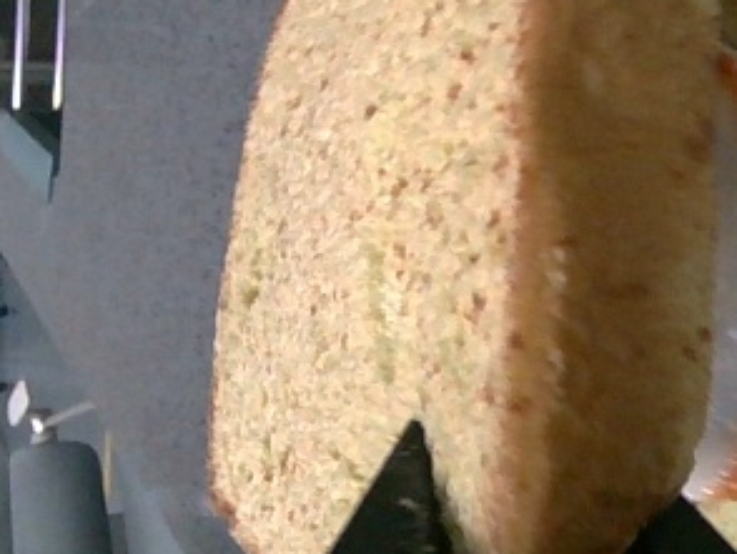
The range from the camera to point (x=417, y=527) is 79mm.
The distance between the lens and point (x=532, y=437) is 73mm.
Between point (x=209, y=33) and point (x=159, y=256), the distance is 125mm.
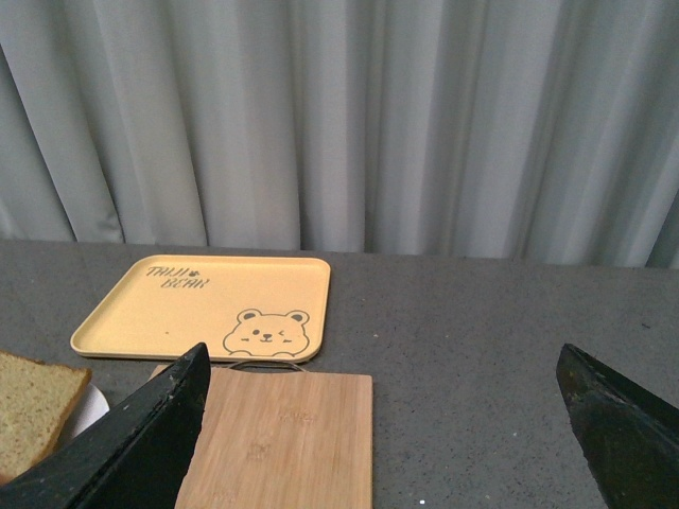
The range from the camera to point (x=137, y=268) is 664mm.
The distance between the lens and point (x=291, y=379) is 448mm.
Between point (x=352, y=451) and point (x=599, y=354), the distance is 335mm.
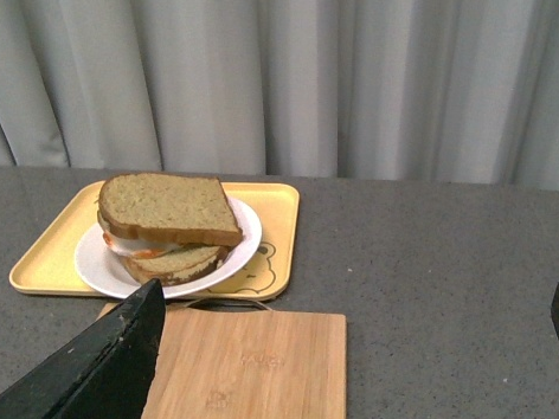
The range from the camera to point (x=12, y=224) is 646mm.
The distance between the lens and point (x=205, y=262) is 496mm.
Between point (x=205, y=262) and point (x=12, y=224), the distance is 317mm.
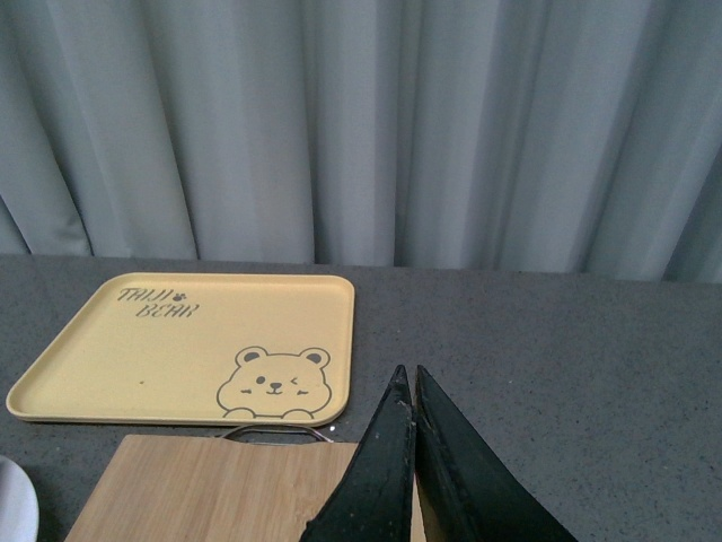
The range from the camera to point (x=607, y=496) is 336mm.
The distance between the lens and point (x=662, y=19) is 471mm.
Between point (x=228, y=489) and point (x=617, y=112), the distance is 538mm.
